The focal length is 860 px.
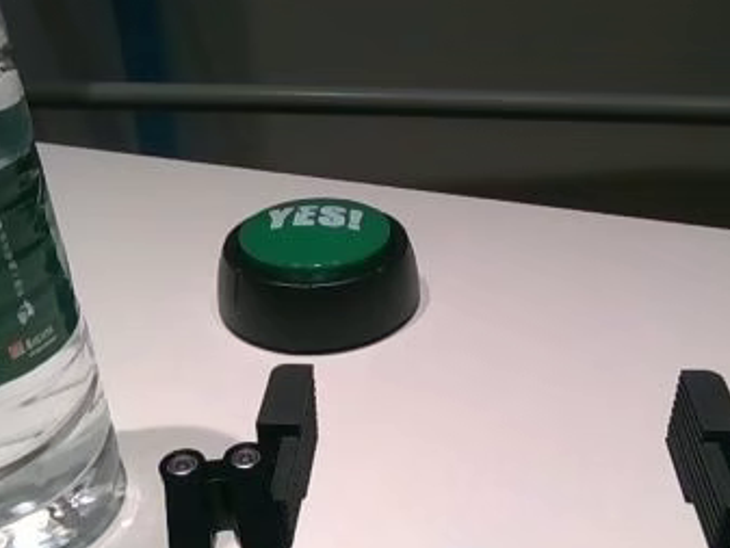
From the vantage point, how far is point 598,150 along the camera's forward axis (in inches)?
35.46

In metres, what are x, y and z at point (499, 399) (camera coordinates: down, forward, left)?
(0.047, 0.317, -0.051)

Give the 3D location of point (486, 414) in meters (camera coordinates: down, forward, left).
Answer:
(0.051, 0.309, -0.045)

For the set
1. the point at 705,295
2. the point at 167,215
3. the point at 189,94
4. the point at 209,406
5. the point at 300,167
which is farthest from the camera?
the point at 300,167

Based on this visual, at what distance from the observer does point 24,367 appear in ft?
0.741

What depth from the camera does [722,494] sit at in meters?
0.133

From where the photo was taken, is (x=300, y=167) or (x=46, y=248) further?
(x=300, y=167)

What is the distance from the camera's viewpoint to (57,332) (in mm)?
234

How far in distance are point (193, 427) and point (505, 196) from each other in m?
0.698

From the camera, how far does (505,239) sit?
42.8 cm

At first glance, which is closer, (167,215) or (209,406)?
(209,406)

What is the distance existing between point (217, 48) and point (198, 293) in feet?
2.073

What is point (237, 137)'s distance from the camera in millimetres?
1009

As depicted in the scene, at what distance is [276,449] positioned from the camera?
0.490ft

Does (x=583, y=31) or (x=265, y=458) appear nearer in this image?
(x=265, y=458)

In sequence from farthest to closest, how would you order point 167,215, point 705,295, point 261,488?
1. point 167,215
2. point 705,295
3. point 261,488

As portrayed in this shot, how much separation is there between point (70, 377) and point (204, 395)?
0.295 ft

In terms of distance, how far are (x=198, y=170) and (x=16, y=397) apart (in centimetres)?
30.5

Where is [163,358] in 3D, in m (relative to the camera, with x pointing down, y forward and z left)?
(0.034, 0.351, 0.080)

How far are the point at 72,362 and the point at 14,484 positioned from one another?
0.036 meters

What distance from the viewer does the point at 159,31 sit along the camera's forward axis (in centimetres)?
97.8

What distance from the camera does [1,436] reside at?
0.230 m

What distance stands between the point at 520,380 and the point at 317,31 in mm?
675
